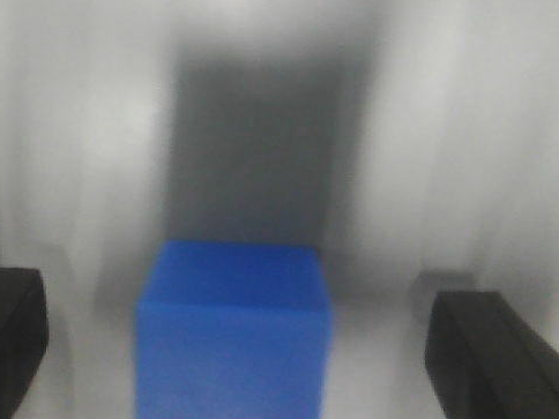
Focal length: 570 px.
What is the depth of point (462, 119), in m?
0.13
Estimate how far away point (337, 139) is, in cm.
12.9
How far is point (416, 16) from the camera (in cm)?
12.2
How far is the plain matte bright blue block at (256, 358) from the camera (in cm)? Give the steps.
Actual size: about 3.3 cm
Endpoints: (136, 353), (324, 362)
Apparent size = sqrt((324 - 136)^2 + (362 - 353)^2) = 188 px
Distance from the camera = focal length * actual size / apparent size = 570 * 3.3 / 188 = 10.0 cm
